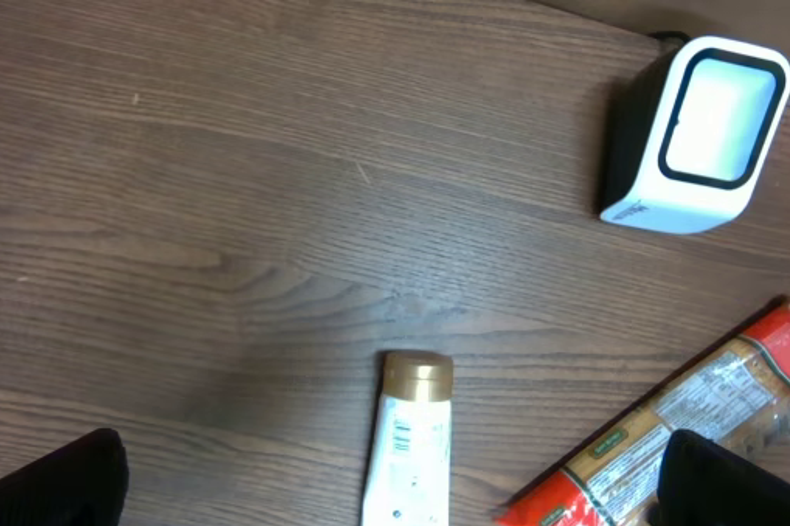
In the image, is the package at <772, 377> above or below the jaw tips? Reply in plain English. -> The package at <772, 377> appears above the jaw tips in the image.
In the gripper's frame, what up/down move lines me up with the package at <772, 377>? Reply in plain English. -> For the arm to point straight at the package at <772, 377>, its up/down shift in the gripper's frame is 7 inches down.
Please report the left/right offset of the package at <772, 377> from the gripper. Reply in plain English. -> Compared with the fingertips, the package at <772, 377> sits off to the side by 12 inches right.
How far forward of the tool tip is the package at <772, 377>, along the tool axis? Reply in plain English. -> Depth-wise, along the approach, the package at <772, 377> lies in front of the fingers by 10 inches.
